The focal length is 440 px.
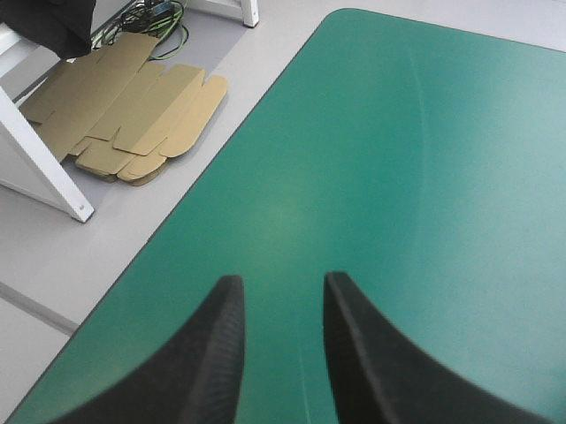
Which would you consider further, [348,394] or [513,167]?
[513,167]

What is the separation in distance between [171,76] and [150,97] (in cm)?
11.1

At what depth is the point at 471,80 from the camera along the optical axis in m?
0.409

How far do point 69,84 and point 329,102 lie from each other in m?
1.305

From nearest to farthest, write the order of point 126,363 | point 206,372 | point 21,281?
point 206,372, point 126,363, point 21,281

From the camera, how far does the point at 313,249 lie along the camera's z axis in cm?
31.7

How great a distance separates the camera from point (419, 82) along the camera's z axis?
41.3 cm

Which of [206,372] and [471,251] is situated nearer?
[206,372]

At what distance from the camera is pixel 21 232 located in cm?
118.1

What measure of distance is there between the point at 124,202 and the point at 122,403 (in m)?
1.221

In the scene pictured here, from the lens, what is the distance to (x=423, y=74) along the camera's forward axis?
41.8 cm

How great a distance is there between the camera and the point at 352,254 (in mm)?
313

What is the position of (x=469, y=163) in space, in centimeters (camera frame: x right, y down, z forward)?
(15.1, -2.1, 35.2)

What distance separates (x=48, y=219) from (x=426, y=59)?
111.0cm

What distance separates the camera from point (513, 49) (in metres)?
0.430

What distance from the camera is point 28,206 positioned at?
4.034 ft

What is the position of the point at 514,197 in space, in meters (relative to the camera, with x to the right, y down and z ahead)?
(0.175, 0.005, 0.331)
